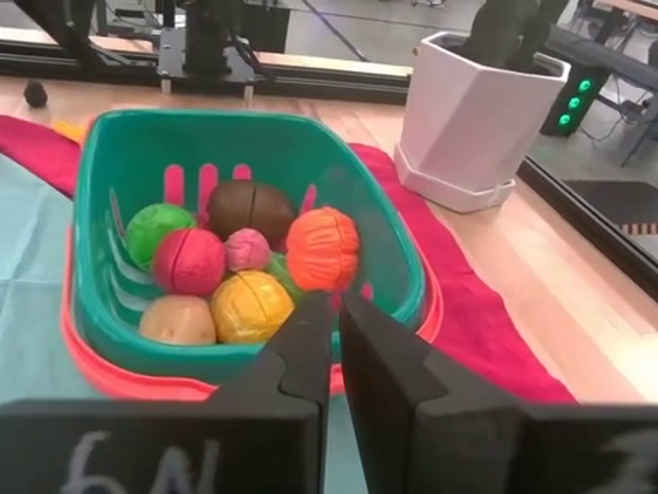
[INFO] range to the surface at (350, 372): 0.094 m
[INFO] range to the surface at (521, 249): 0.440 m
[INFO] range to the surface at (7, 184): 0.344 m
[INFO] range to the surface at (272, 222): 0.333 m
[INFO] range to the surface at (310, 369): 0.069 m
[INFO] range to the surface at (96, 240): 0.202 m
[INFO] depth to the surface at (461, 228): 0.447 m
